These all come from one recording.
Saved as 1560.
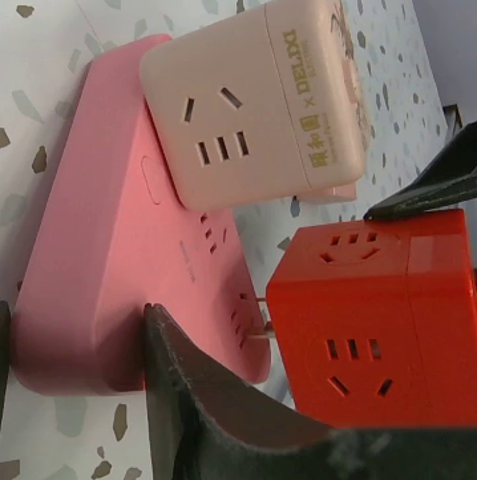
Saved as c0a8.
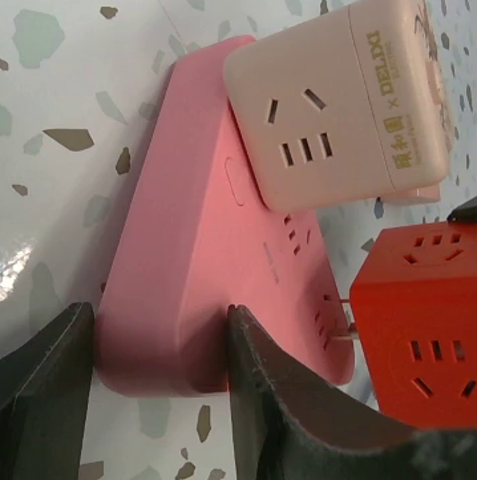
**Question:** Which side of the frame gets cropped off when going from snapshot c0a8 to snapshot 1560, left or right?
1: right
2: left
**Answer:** 2: left

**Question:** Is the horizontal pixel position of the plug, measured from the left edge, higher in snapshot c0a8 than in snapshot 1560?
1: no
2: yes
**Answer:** 2: yes

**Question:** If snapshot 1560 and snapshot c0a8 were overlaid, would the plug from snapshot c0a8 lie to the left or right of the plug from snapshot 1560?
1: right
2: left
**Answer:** 1: right

